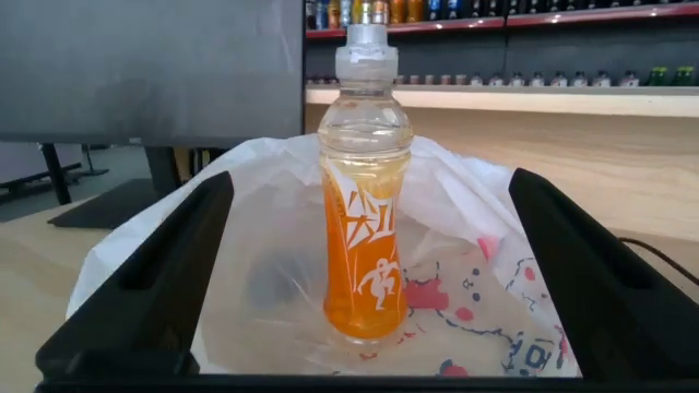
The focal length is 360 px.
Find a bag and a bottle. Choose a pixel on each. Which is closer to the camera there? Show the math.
Bag: at (482, 329), depth: about 28.7 cm
Bottle: at (365, 131), depth: about 21.2 cm
Comparison: 21.2 < 28.7
Closer: bottle
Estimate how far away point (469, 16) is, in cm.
161.2
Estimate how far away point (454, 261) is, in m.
0.343
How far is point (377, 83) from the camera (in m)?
0.213
